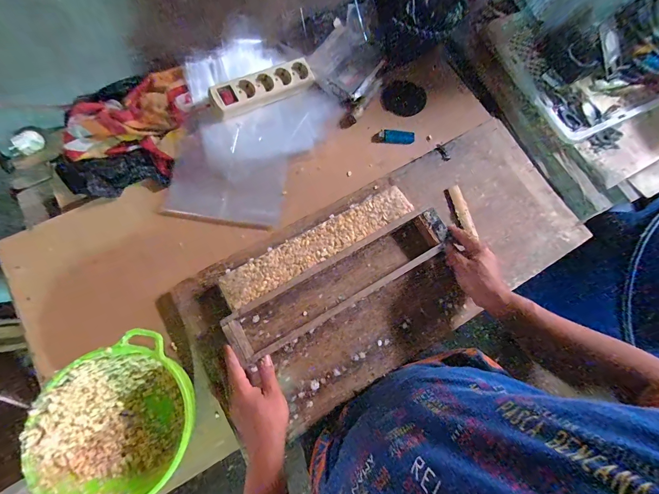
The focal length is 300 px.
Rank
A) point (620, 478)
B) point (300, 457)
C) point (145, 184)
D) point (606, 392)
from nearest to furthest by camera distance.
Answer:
point (620, 478) → point (606, 392) → point (300, 457) → point (145, 184)

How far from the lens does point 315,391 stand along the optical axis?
1.643 ft

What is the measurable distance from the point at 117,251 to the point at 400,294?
0.54 m

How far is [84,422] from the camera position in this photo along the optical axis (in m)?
0.44

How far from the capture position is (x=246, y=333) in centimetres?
51.5

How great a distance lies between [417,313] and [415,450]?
303mm

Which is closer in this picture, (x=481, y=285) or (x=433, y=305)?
(x=481, y=285)

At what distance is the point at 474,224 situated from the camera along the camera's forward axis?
23.63 inches

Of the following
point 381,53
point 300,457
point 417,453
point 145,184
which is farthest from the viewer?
point 381,53

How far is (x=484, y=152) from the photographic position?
63.9 cm

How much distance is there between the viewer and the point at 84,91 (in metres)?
0.59

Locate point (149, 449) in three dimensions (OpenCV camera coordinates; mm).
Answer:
(-282, 318, 471)

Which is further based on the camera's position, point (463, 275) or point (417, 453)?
point (463, 275)

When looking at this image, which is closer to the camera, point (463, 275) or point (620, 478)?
point (620, 478)

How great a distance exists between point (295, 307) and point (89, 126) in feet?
1.75

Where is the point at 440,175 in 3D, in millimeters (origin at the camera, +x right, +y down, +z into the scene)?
(231, -147, 620)

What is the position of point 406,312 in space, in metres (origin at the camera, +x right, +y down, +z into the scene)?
(0.141, 0.120, 0.550)

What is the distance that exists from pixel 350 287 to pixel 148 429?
1.322ft

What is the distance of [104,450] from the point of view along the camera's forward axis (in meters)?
0.45

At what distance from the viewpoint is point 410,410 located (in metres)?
0.32

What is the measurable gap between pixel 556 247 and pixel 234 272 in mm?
614

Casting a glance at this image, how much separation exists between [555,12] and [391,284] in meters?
0.74

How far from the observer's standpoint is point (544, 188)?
0.64m
